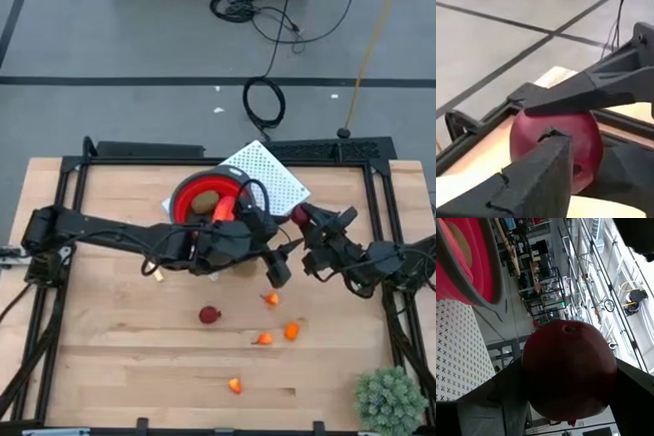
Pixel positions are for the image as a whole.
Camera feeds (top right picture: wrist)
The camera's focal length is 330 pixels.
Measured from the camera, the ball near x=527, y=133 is 160 millimeters away.
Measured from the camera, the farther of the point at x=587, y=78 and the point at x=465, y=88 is the point at x=465, y=88.
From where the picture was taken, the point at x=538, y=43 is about 2685 millimeters away.
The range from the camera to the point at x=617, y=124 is 571 millimeters.
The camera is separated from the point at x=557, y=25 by 2924 millimeters.
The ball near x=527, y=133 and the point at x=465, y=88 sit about 2172 millimeters from each other.
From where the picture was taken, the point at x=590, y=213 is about 460 millimeters away.
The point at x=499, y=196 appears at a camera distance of 68 millimeters.
